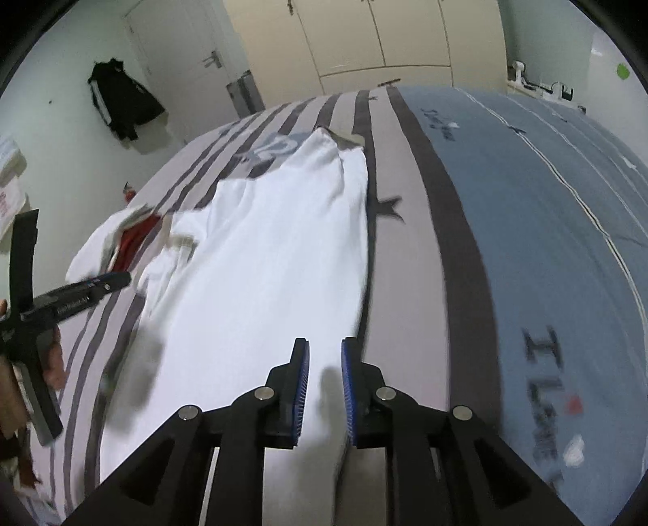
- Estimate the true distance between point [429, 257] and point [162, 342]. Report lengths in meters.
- 0.29m
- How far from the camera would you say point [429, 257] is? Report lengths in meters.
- 0.22m
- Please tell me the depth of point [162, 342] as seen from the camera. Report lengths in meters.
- 0.23m
